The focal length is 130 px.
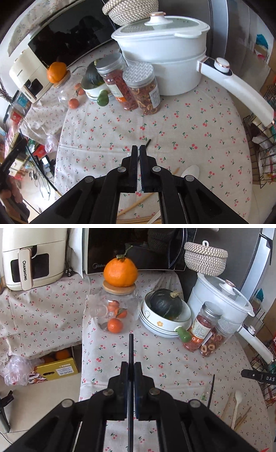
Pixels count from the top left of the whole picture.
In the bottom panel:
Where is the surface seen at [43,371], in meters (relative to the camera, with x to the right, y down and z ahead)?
(-0.391, 0.141, 0.438)

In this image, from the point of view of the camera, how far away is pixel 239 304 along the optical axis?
0.278m

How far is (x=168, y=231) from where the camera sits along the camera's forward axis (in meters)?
0.340

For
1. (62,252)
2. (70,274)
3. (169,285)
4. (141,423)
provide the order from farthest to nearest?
(169,285), (70,274), (62,252), (141,423)

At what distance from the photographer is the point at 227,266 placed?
18.56 inches

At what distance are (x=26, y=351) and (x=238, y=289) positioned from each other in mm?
949

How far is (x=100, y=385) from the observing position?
0.844ft

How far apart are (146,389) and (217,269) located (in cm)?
45.1

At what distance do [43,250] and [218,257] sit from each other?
528mm

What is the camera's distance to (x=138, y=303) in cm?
36.5

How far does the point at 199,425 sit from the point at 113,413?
48 millimetres

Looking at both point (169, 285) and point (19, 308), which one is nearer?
point (19, 308)

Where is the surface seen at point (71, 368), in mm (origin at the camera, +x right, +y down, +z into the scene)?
(-283, 125, 508)

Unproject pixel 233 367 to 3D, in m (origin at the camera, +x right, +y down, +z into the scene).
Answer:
(0.332, 0.101, 0.363)

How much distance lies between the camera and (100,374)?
27.2 cm

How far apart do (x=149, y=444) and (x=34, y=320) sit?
472 millimetres

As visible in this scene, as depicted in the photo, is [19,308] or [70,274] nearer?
[19,308]

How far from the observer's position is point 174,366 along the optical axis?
1.079 feet

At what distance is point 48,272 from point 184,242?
49.1 centimetres

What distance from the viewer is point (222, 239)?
41.6 centimetres

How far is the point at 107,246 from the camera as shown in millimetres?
290

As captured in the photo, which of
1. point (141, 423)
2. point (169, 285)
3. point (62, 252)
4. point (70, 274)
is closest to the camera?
point (141, 423)

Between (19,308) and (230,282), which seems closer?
(19,308)
